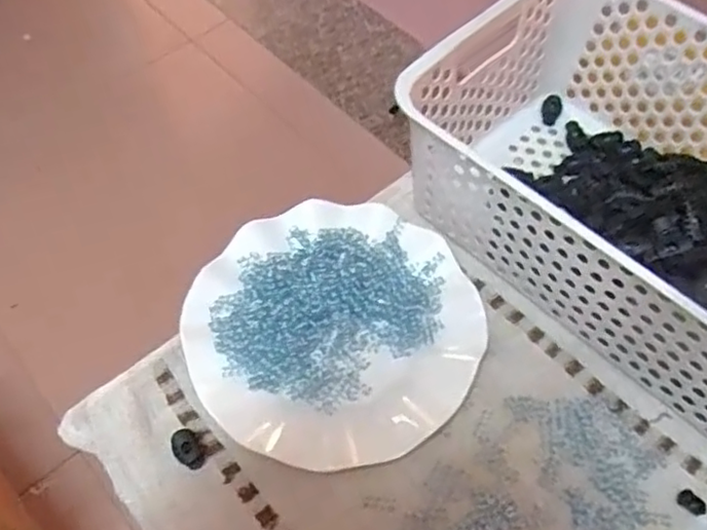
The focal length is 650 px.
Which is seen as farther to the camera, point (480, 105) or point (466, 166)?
point (480, 105)

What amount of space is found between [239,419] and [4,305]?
1.634 meters

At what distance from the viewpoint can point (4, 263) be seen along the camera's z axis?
5.742 feet

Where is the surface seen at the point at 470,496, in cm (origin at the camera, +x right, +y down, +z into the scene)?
(6.7, 13.4, 37.3)

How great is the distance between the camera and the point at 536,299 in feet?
1.419

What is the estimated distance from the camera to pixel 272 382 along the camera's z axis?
15.90 inches

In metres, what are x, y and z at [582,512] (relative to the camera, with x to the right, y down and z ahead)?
(0.130, 0.141, 0.367)

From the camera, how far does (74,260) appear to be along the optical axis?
5.959ft

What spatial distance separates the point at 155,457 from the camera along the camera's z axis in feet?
1.273

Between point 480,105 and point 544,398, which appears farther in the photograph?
point 480,105

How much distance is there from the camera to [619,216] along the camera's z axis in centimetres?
45.2

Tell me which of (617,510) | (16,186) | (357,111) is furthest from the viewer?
(16,186)

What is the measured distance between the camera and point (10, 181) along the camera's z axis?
1.697m

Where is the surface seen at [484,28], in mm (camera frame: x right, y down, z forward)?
(87, -157, 428)

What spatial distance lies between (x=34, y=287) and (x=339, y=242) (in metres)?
1.609

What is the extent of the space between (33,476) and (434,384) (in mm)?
727

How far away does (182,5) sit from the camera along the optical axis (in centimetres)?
128.7

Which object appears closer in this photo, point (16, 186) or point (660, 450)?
point (660, 450)

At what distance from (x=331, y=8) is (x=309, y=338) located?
1.117 metres

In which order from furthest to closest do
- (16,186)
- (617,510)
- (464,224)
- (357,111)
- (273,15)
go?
(16,186)
(273,15)
(357,111)
(464,224)
(617,510)

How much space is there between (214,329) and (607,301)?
241 mm

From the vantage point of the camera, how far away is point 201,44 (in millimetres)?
1339
